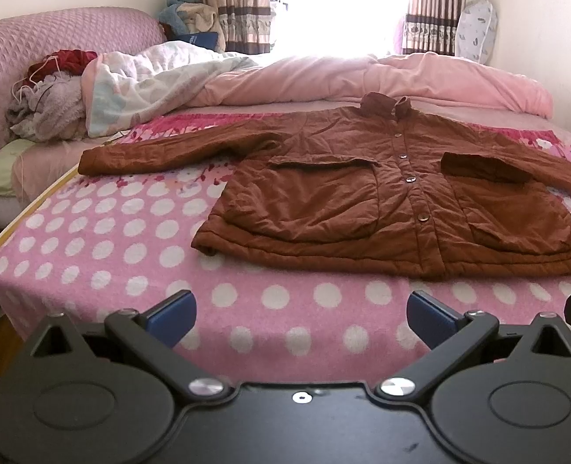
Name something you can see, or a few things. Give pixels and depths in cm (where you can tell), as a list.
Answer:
- pink dotted blanket (121, 234): 43.5 cm
- quilted headboard (11, 46)
- white duvet (156, 76): 97.3 cm
- pink quilt (384, 76): 99.9 cm
- brown padded jacket (384, 190): 44.2 cm

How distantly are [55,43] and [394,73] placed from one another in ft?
5.08

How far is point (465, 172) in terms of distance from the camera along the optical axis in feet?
1.65

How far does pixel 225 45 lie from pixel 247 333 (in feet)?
8.42

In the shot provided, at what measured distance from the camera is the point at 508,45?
1694 millimetres

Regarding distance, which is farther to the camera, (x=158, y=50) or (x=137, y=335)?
(x=158, y=50)

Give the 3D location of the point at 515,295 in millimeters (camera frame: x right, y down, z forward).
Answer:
(266, 79, 306)

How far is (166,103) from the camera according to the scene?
0.93 m

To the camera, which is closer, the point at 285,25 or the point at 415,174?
the point at 415,174

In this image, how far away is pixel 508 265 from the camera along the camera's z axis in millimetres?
323

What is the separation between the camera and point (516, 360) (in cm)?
6.0

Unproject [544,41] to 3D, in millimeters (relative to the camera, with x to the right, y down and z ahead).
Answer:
(1613, -1185, 1280)

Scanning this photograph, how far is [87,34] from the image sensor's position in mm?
1251

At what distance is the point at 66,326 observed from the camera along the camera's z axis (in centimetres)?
7.6

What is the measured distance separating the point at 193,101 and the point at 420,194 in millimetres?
861

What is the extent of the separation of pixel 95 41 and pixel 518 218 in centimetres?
191.3

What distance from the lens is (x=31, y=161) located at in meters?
0.74
